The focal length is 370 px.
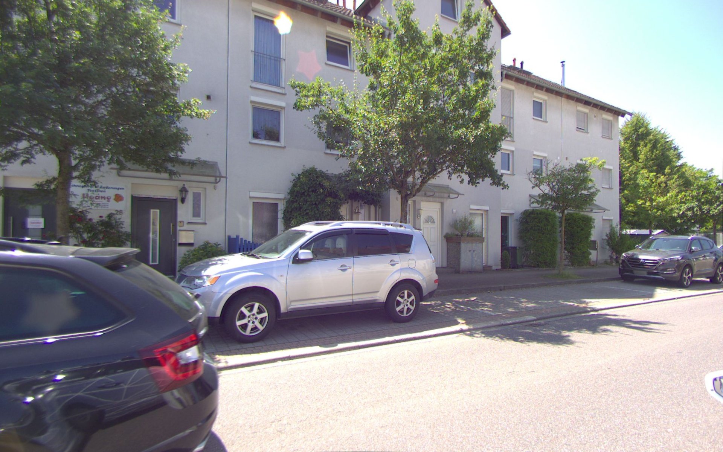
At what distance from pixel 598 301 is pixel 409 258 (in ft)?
17.3

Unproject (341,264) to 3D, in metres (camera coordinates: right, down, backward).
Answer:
(-0.37, 0.55, -5.90)

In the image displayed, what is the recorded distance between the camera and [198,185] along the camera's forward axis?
1040 cm

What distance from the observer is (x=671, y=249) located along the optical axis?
12135 mm

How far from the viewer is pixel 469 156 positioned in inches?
363

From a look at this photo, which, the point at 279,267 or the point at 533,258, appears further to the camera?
the point at 533,258

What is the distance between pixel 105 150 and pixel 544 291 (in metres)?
10.1

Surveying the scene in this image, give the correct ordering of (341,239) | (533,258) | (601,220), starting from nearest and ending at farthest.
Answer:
(341,239), (533,258), (601,220)

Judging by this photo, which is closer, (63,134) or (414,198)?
(63,134)

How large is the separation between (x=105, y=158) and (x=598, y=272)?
15342 millimetres

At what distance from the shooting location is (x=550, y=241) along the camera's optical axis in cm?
1615

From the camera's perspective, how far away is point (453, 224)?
550 inches

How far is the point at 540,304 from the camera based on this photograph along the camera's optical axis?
819 cm

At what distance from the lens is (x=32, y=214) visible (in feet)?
28.4

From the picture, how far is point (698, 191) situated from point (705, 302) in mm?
15597

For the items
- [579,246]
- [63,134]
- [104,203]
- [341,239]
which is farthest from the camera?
[579,246]

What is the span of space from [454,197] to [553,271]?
4327mm

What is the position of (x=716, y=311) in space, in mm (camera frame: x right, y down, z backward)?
(7442, 1686, -7840)

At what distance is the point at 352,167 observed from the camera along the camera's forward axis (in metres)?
8.32

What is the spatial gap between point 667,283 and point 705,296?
7.20 feet

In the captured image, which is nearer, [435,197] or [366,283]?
[366,283]

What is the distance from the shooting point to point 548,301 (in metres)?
8.57

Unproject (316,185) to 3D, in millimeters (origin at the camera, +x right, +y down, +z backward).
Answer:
(-1382, -1218, -10774)
